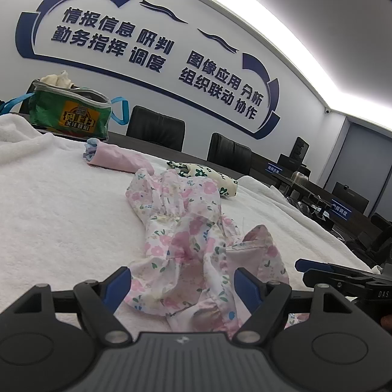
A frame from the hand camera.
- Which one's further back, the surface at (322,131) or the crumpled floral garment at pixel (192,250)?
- the surface at (322,131)
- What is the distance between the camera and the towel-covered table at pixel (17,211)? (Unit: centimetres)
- 19.2 centimetres
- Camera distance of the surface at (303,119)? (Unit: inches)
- 149.8 inches
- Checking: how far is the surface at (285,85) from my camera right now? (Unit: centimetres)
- 328.8 centimetres
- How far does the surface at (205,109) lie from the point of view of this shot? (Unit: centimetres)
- 294.2 centimetres
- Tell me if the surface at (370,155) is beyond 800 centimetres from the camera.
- no
